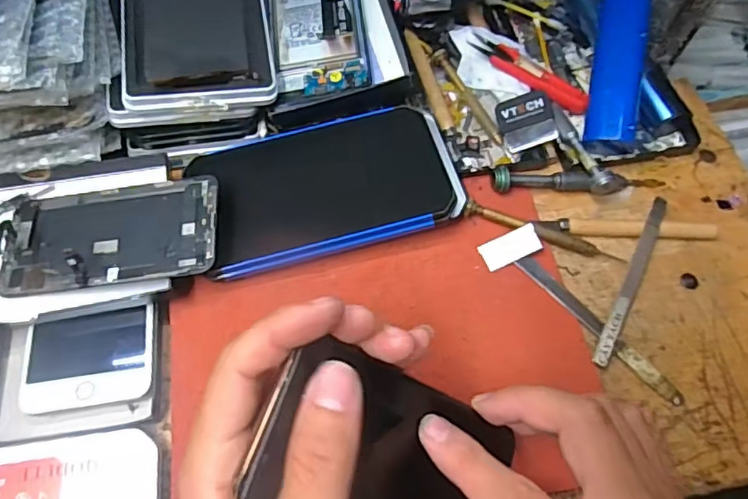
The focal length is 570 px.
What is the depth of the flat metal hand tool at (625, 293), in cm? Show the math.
Opposite edges: (664, 199), (598, 367)
Physical size across the view ≈ 12.1 cm
Size in the image = √((664 - 598)² + (367 - 199)²) = 180 px
Distance = focal length · physical size / size in the image = 570 · 12.1 / 180 = 38.3 cm
